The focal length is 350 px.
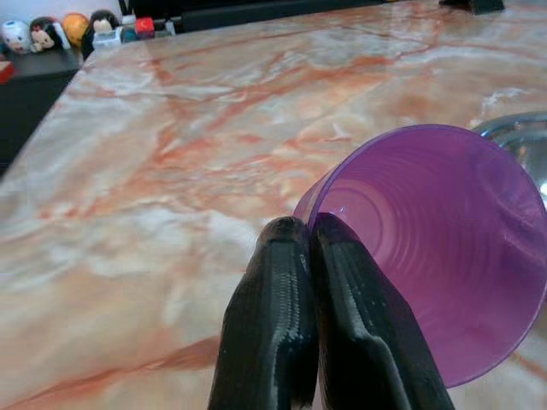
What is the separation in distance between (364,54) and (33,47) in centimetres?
138.3

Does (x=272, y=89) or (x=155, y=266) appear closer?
(x=155, y=266)

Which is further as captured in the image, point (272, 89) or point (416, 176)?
point (272, 89)

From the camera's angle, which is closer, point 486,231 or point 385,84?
point 486,231

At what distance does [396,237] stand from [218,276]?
11.4 cm

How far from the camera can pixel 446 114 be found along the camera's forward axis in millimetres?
355

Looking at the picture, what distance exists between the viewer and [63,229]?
0.27 meters

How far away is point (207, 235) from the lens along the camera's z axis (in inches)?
9.82

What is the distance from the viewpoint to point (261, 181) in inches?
11.59

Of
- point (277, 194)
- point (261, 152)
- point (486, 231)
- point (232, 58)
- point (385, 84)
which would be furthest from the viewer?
point (232, 58)

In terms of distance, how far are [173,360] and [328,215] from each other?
0.435 ft

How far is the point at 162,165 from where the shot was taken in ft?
1.08

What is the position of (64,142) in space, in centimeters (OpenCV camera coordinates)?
(-24.3, -7.2, 39.0)

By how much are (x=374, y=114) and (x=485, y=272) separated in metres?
0.28

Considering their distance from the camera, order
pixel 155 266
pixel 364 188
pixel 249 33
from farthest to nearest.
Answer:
1. pixel 249 33
2. pixel 155 266
3. pixel 364 188

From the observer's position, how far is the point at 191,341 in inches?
7.38

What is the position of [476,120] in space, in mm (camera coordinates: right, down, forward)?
(201, -84, 340)

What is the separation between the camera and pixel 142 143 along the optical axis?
37.0 centimetres

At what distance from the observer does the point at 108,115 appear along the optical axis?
0.44 meters

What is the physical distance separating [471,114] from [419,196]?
267 mm

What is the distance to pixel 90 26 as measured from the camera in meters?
1.34

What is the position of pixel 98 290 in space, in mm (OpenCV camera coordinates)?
(-114, 56, 220)

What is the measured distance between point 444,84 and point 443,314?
1.211 feet
